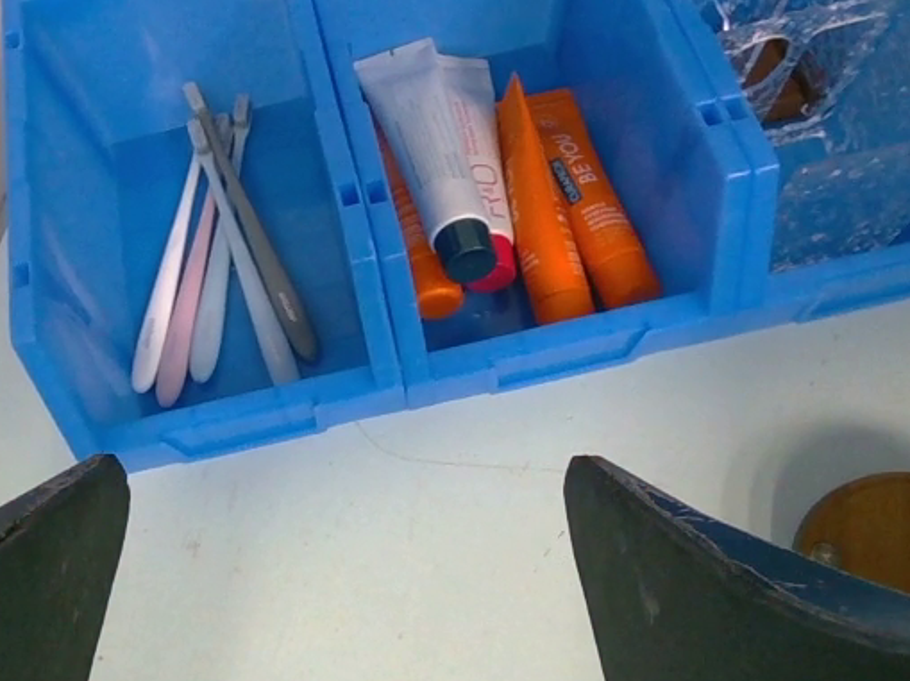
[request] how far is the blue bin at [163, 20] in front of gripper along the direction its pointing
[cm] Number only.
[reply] 33.9
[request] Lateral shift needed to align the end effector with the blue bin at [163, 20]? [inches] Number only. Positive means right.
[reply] -3.9
